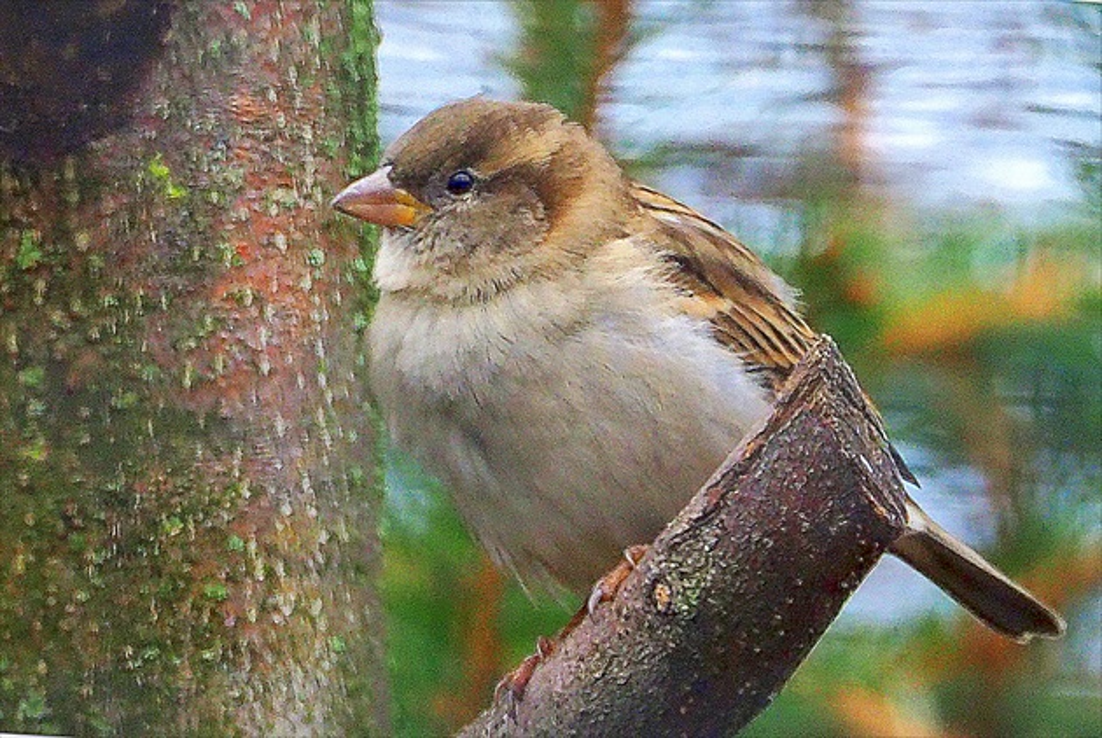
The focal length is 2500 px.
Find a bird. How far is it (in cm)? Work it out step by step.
Pixel: (585, 348)
Opposite edges: (359, 181), (1052, 637)
Size in pixels = sqrt((1052 - 359)**2 + (637 - 181)**2) = 830 px
Actual size ~ 12.8 cm
Depth = focal length * actual size / size in pixels = 2500 * 12.8 / 830 = 38.6 cm
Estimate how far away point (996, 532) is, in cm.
43.1
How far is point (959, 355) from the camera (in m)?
0.432
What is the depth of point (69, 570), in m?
0.377
